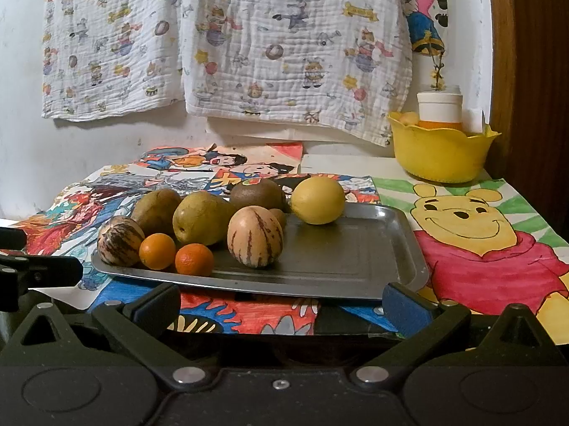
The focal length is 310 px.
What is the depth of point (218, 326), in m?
0.205
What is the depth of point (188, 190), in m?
0.482
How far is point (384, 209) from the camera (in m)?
0.363
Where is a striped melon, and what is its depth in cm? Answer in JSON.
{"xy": [255, 237], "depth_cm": 25.6}
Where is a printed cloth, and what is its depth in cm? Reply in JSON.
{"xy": [295, 30], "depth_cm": 55.1}
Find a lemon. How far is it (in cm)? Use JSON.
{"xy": [318, 199], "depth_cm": 33.3}
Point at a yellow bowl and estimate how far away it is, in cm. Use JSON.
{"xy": [448, 156], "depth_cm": 43.4}
